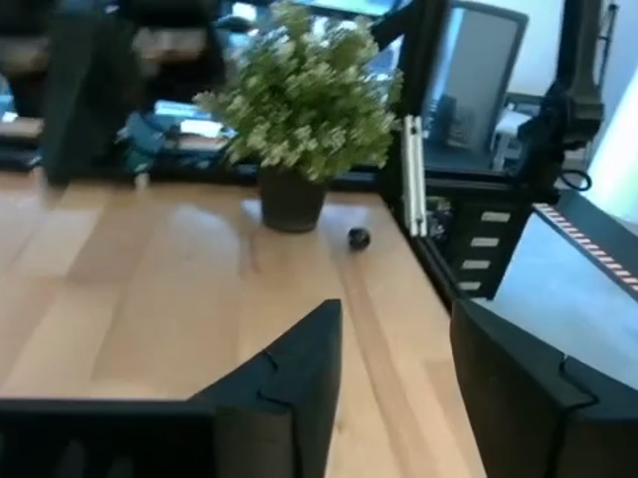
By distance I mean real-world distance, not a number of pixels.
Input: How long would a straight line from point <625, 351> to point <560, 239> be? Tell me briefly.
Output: Point <625, 351> and point <560, 239> are 90.1 cm apart.
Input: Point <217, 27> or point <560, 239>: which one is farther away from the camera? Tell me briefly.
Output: For point <217, 27> versus point <560, 239>, the deeper object is point <560, 239>.
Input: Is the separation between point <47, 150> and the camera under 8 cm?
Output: No.
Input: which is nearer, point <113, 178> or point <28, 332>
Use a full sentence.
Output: Of point <28, 332> and point <113, 178>, the one nearer the lens is point <28, 332>.
